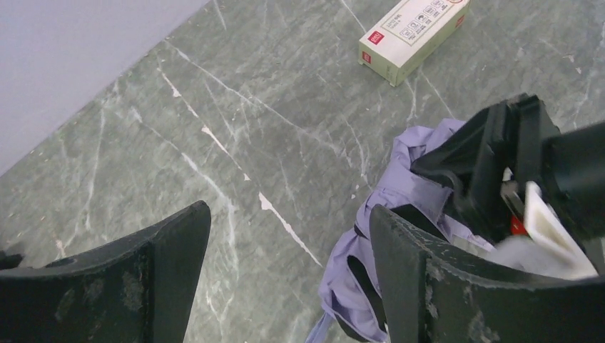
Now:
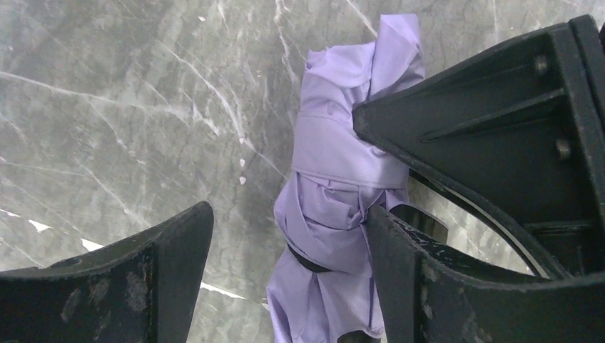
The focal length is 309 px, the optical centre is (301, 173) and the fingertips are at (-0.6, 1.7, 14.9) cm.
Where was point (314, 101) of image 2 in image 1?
[395, 153]
